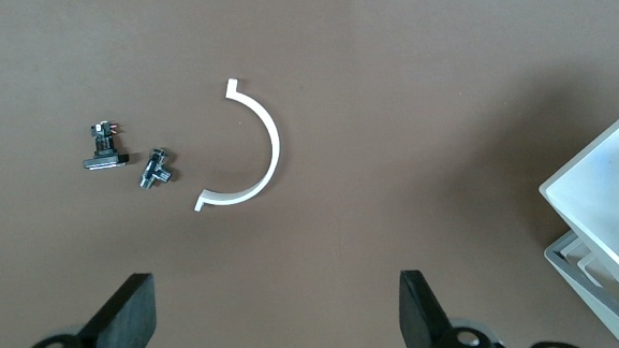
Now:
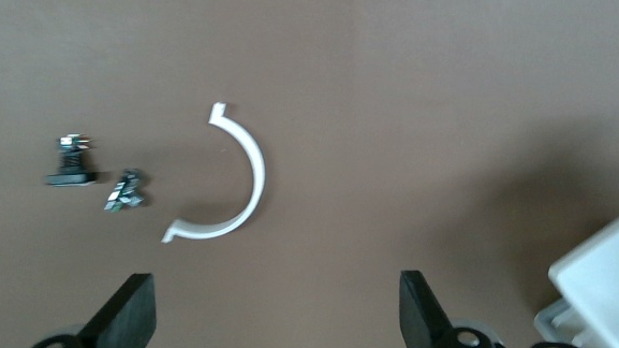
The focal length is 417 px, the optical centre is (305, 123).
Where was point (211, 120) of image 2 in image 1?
[228, 95]
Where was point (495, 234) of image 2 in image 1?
[499, 177]
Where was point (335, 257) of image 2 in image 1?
[352, 211]
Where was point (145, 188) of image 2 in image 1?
[173, 164]
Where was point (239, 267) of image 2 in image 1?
[266, 229]
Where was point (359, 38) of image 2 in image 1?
[355, 5]
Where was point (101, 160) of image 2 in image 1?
[130, 142]
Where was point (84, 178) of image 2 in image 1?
[117, 160]
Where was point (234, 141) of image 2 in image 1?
[249, 112]
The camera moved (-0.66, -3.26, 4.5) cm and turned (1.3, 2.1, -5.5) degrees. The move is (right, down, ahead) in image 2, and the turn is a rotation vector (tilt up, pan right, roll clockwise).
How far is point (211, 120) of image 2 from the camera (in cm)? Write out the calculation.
In image 1: (228, 95)
Lens distortion: small
Without the rotation = (228, 95) rotated by (-1.3, -2.1, 5.5) degrees = (215, 96)
Parallax in y = 96 - 120 = -24 px
Pixels from centre = 96 - 123 = -27 px
Depth = (focal length * move down - pixels from centre * move ahead) / parallax = (417 * (-3.26) - (-27) * 4.5) / (-24) = (-1359.42 - (-121.5)) / (-24) = -1237.92 / (-24) = 51.6 cm
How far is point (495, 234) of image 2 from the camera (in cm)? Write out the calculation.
In image 1: (499, 177)
Lens distortion: small
Without the rotation = (499, 177) rotated by (-1.3, -2.1, 5.5) degrees = (475, 203)
Parallax in y = 203 - 234 = -31 px
Pixels from centre = 203 - 123 = 80 px
Depth = (focal length * move down - pixels from centre * move ahead) / parallax = (417 * (-3.26) - 80 * 4.5) / (-31) = (-1359.42 - 360) / (-31) = -1719.42 / (-31) = 55.5 cm
